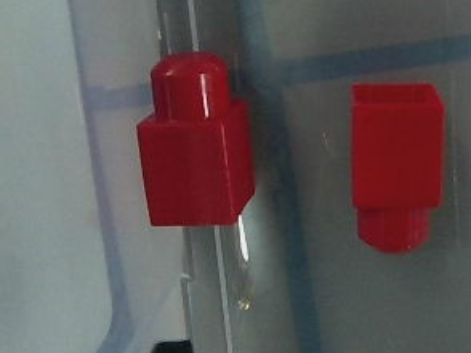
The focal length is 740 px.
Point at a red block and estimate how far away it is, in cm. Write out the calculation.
Location: (196, 140)
Opposite edges: (186, 53), (201, 224)
Size in pixels = sqrt((201 - 186)^2 + (224 - 53)^2) = 172 px
Actual size: about 5.9 cm
Depth = focal length * actual size / size in pixels = 740 * 5.9 / 172 = 25.4 cm
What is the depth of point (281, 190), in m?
0.292
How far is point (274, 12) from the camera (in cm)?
27.7
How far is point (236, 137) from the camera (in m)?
0.263
